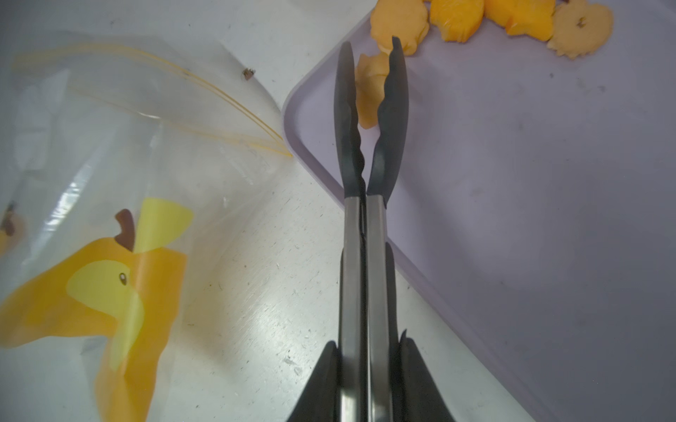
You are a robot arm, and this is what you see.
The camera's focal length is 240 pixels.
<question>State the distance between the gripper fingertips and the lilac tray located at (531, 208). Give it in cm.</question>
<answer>The distance from the fingertips to the lilac tray is 15.5 cm.</answer>
